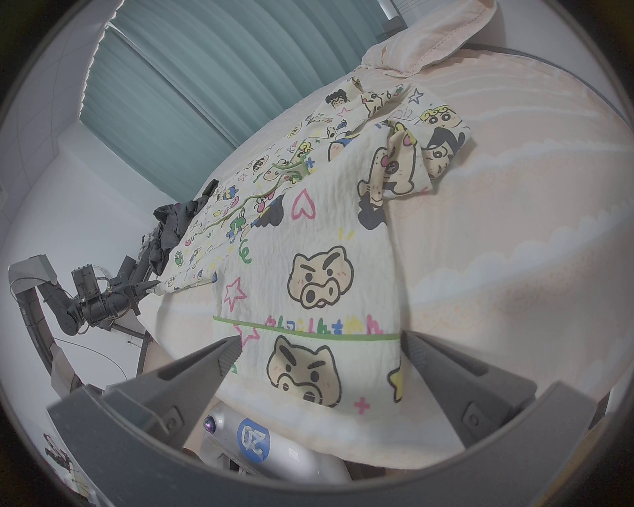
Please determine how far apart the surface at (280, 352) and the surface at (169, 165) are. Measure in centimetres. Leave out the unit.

269.7

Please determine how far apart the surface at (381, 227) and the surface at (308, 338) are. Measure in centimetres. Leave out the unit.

7.5

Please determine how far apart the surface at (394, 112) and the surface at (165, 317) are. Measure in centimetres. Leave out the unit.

53.7

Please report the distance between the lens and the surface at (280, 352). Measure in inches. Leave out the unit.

3.7

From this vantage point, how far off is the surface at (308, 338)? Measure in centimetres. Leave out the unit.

8.7

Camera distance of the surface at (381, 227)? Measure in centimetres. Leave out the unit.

9.6

